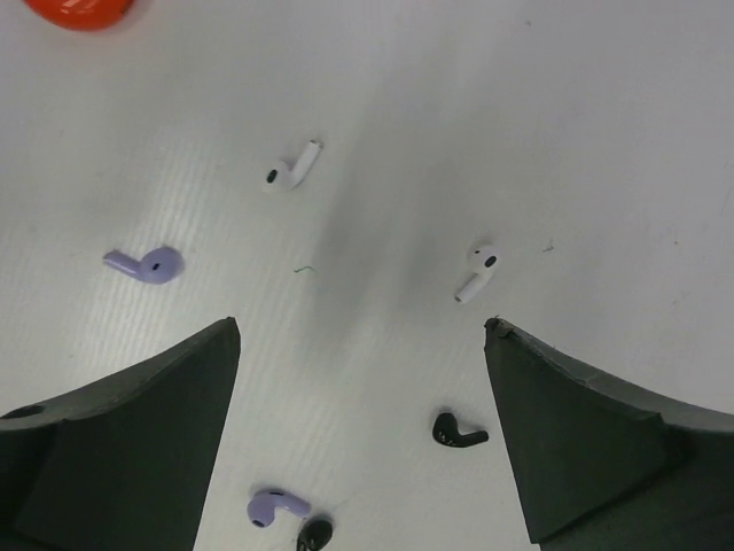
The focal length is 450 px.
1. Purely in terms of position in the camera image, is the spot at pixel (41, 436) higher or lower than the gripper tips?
Lower
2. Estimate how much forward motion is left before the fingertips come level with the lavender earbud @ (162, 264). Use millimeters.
51
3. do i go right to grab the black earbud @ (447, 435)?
Yes
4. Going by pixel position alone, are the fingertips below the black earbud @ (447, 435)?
No
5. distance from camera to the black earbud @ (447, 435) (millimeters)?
233
